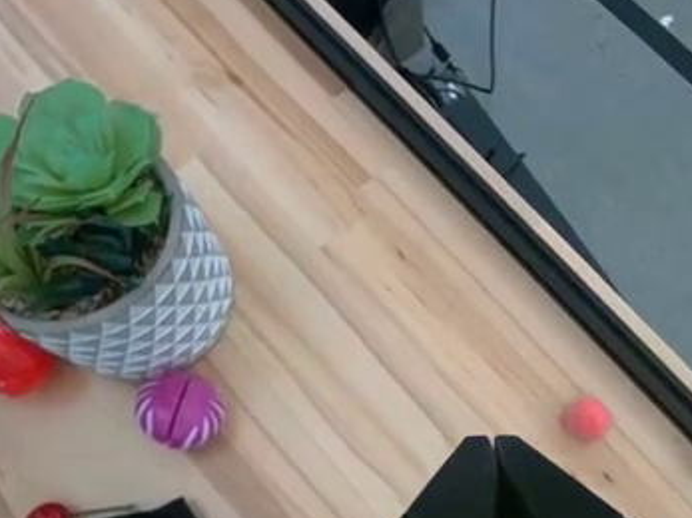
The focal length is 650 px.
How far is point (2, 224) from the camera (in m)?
0.310
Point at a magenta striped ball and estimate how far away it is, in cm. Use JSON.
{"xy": [180, 409], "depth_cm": 41.4}
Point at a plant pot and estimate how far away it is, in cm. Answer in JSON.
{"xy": [122, 305], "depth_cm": 34.5}
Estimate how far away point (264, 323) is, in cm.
47.5
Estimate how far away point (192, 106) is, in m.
0.523
